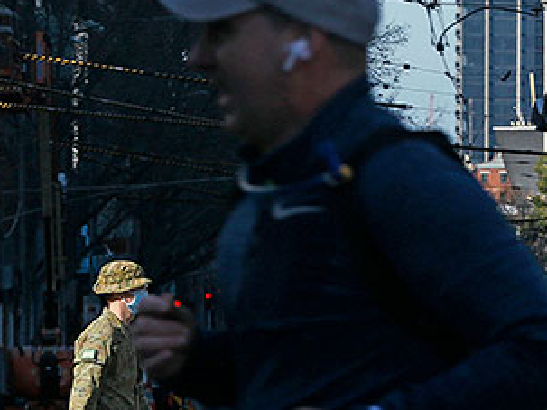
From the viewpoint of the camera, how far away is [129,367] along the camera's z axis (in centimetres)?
1318

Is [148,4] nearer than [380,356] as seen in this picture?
No

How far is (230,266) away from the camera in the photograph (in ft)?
12.1

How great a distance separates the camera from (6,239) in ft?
212

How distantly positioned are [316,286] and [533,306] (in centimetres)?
32

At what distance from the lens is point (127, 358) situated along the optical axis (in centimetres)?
1314

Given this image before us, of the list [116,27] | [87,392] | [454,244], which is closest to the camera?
[454,244]

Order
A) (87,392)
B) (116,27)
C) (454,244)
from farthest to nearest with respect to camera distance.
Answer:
(116,27) > (87,392) > (454,244)

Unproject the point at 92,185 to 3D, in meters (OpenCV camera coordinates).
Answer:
(-4.74, -0.52, 63.15)

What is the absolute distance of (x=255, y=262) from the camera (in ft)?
11.7

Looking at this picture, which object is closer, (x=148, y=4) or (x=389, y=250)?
(x=389, y=250)

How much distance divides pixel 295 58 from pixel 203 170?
58.9 metres

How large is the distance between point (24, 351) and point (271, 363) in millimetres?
46042

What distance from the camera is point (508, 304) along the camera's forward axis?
3.36 metres

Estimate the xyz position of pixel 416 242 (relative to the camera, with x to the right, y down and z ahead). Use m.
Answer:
(0.20, 0.05, 3.37)

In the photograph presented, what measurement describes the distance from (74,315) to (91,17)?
21383 mm

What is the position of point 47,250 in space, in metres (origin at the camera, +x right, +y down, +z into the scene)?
(-5.91, 1.18, 62.91)

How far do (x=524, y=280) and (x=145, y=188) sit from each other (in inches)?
2306

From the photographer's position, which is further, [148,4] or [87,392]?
[148,4]

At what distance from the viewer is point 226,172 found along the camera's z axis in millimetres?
61929

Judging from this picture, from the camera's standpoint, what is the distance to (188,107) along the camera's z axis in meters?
61.2

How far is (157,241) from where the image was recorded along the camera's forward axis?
68114mm

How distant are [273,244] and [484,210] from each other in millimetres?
335
